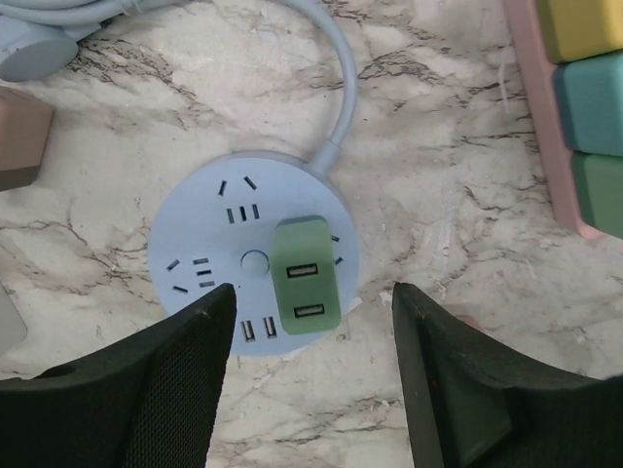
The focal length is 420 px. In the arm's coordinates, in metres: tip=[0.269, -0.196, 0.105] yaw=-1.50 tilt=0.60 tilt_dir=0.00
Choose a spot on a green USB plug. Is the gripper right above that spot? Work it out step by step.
Green USB plug: pixel (304, 273)
Where the gripper would land: (313, 271)
Offset right in the image ≈ -0.004 m
Offset up in the image ≈ -0.002 m
Image right, in the arm's axes = (cos(yaw), sin(yaw)) = (cos(-1.50), sin(-1.50)) = (0.071, -0.997)
Image up, in the arm's axes = (-sin(yaw), cos(yaw)) = (0.997, 0.071)
Move = offset right × image right + offset up × image up = -0.004 × (0.071, -0.997) + (-0.002) × (0.997, 0.071) = (-0.002, 0.004) m
Goal = tip + move = (0.269, -0.196) + (-0.002, 0.004) = (0.267, -0.192) m
Distance to move = √((-0.002)² + 0.004²) = 0.004 m
Lined up (within 0.02 m)? 0.004 < 0.02, so yes
